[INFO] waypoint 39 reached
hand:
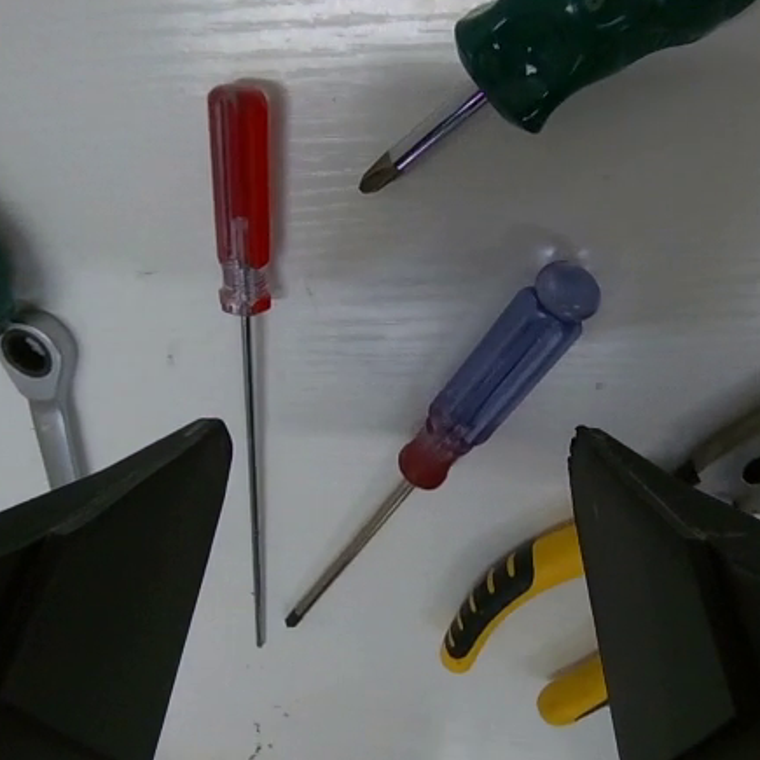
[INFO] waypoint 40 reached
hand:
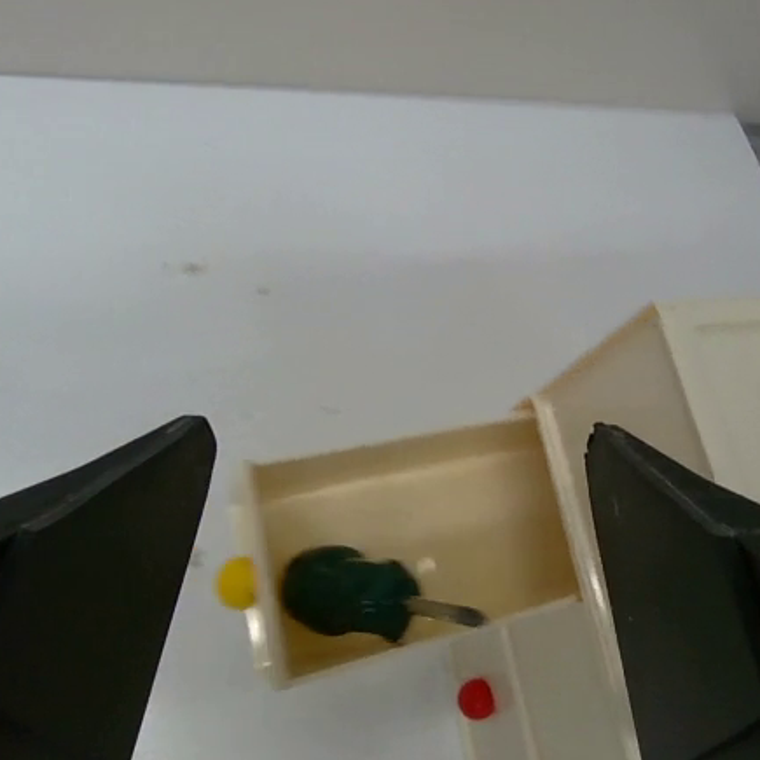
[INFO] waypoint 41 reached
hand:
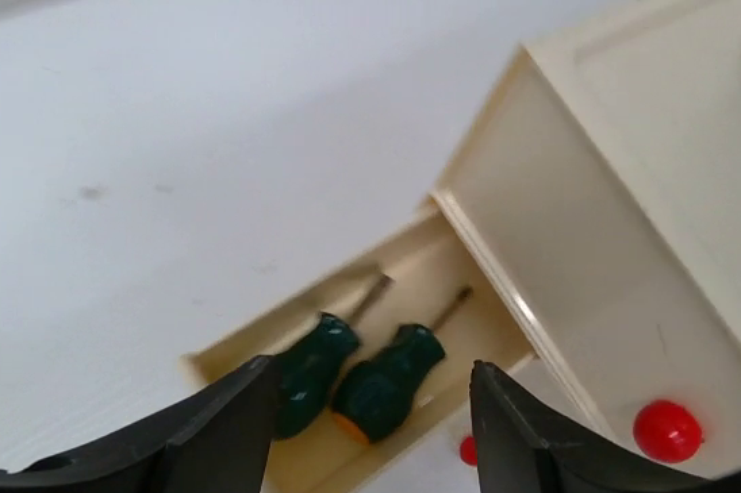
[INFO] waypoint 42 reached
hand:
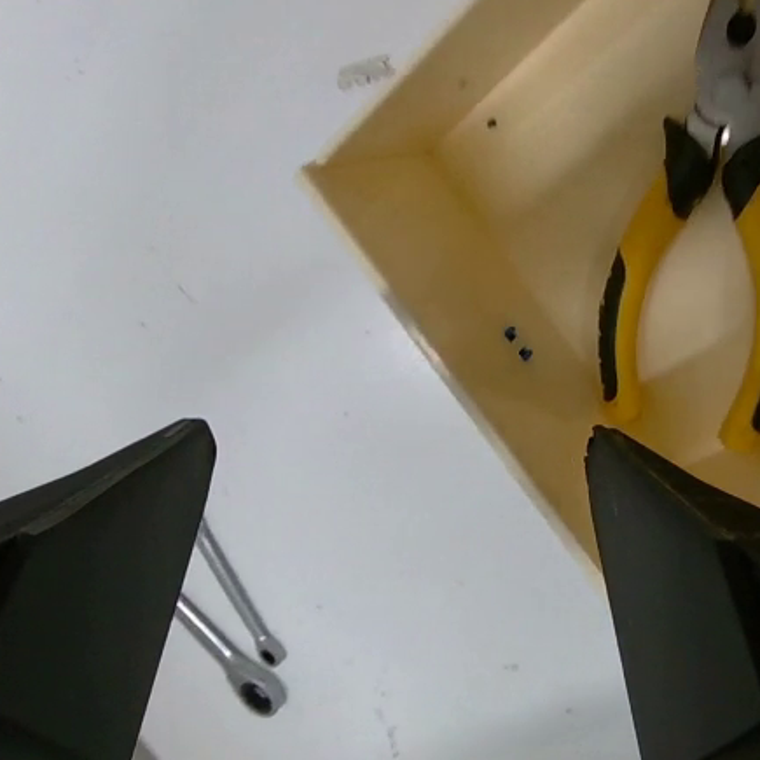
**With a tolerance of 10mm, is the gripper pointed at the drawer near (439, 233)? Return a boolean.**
False

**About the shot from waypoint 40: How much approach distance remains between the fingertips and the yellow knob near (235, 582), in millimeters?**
9

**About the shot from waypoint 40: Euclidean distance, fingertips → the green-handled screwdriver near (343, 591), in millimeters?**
98

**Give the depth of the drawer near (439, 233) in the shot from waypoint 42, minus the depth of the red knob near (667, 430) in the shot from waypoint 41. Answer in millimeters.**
64

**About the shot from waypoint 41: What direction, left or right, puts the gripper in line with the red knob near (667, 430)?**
right

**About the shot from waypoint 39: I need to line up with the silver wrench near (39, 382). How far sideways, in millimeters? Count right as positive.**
-106

